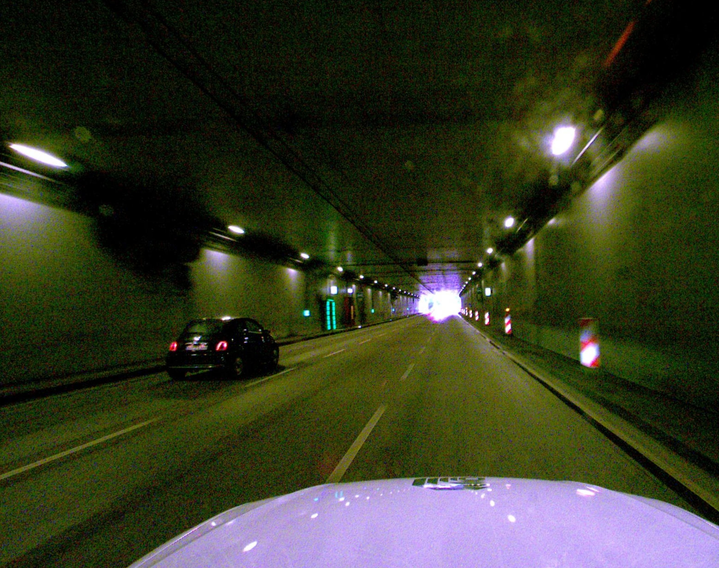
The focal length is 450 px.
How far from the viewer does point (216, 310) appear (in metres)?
18.8

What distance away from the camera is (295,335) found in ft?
89.7

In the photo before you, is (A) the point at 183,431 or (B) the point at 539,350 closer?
(A) the point at 183,431

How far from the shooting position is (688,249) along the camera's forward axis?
5.41 m

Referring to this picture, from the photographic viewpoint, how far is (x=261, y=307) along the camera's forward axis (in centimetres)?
2300

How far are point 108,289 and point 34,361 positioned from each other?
9.16 ft

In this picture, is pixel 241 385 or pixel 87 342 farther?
pixel 87 342

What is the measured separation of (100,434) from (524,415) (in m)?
5.76

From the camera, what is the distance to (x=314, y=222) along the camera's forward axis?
18.6 m

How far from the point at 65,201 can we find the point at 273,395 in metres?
7.68

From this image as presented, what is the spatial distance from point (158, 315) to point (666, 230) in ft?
47.2

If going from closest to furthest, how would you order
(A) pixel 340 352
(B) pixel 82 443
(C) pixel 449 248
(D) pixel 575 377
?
(B) pixel 82 443 < (D) pixel 575 377 < (A) pixel 340 352 < (C) pixel 449 248

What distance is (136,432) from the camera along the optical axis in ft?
21.2

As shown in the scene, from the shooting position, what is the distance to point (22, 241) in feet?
36.9

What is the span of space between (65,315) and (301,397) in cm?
704

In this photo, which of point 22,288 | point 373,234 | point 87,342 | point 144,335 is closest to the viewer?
point 22,288

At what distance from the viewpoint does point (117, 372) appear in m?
12.4

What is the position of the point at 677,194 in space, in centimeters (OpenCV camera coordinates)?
(451, -127, 568)

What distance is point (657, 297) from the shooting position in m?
6.31

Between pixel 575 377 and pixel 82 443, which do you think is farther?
pixel 575 377

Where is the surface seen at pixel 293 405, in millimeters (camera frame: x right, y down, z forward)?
(-1019, 1994, 7623)

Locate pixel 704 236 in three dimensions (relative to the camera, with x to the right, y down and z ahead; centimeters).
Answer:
(443, -62, 505)

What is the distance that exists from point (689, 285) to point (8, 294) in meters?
12.9
